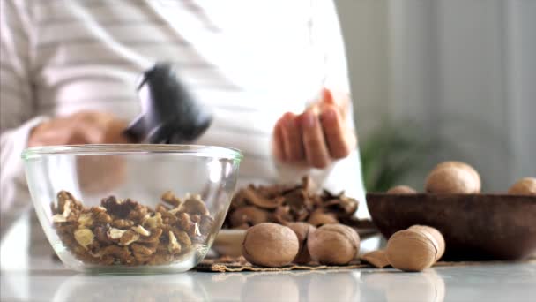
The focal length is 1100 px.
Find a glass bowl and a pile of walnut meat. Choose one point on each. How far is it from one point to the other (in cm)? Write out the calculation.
Glass bowl: at (131, 204), depth: about 75.4 cm
Pile of walnut meat: at (132, 230), depth: about 74.8 cm
Gap across the image: about 1.7 cm
Depth gap = 75.4 - 74.8 = 0.6 cm
Straight-line distance = sqrt(gap across the image^2 + depth gap^2) = sqrt(1.7^2 + 0.6^2) = 1.8 cm
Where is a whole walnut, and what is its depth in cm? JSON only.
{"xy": [414, 248], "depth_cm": 77.3}
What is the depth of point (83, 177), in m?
0.77
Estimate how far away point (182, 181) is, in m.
0.77
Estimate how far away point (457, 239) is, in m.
0.85
